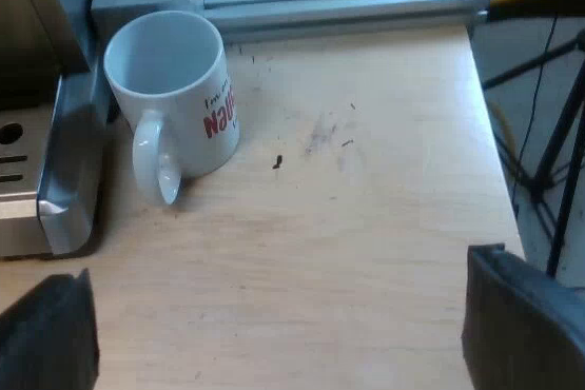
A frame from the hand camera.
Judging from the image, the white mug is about 12.2 cm long.
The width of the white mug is 7.5 cm.
